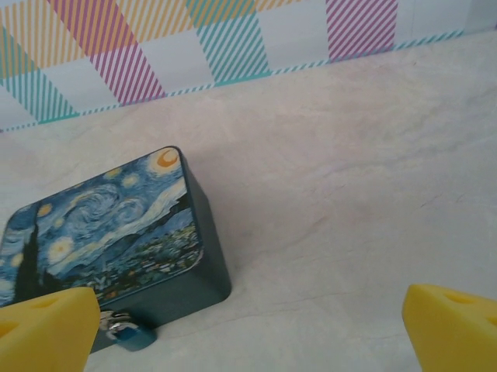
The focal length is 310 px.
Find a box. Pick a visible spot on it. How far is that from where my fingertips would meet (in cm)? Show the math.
Where the fingertips would meet: pixel (249, 301), depth: about 9.3 cm
Box: pixel (102, 233), depth: about 23.8 cm
Forward = object depth - fingertip depth = 23.8 - 9.3 = 14.5 cm
Right of the fingertips: about -11.4 cm
Down from the fingertips: about 0.2 cm
Total distance = sqrt(forward^2 + right^2 + down^2) = sqrt(14.5^2 + (-11.4)^2 + 0.2^2) = 18.4 cm
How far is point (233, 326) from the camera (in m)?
0.245
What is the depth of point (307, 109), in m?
0.377
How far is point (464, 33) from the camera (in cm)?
39.4
